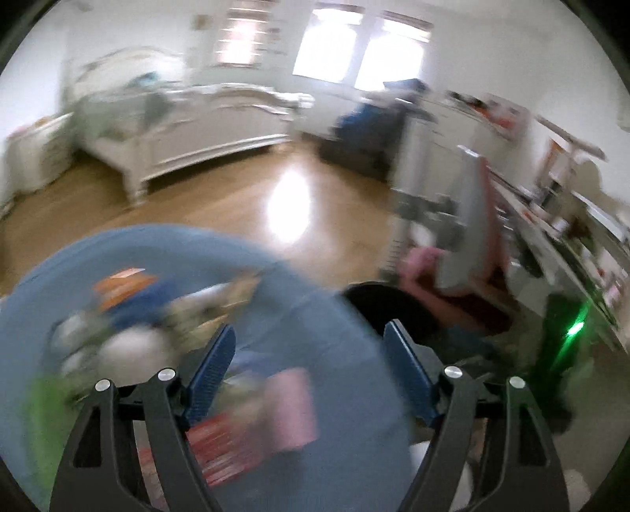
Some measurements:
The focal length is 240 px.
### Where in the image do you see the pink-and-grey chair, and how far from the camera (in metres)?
<468, 236>, 0.513 m

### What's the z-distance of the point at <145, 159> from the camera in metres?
1.122

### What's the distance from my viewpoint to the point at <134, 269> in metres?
0.242

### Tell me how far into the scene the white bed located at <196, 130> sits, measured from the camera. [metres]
1.370

